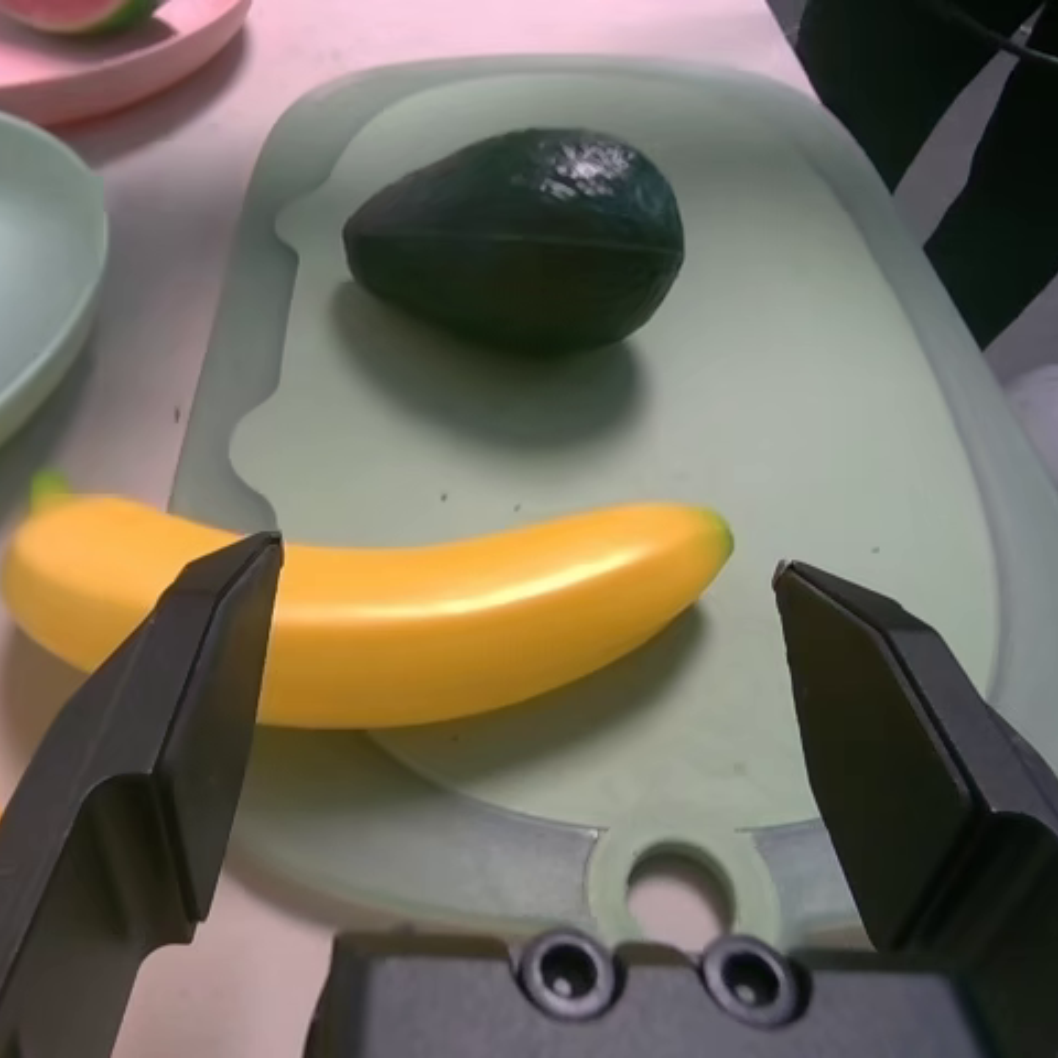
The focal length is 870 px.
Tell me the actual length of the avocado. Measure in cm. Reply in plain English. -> Looks like 8.8 centimeters.
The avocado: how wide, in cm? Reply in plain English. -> 5.1 centimeters, roughly.
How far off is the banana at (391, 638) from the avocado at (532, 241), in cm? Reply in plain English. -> Close to 10.4 centimeters.
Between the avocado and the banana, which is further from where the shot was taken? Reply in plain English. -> The avocado is deeper.
